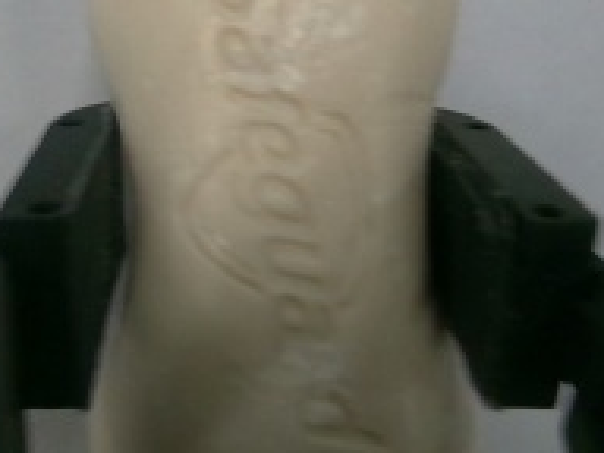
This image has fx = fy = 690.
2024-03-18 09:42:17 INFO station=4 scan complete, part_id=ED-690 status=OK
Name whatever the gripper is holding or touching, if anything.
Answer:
A cream bar of soap
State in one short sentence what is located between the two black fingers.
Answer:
A cream bar of soap is between the two black fingers.
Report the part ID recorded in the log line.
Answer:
ED-690
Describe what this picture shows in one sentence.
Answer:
A close-up of a cream-coloured bar of soap with raised lettering and a curved outline, between two black gripper fingers against a plain light grey background.
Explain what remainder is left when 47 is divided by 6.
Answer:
The remainder is 5, because 6 times 7 is 42 and 47 minus 42 is 5.
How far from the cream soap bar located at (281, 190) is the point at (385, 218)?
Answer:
13 mm
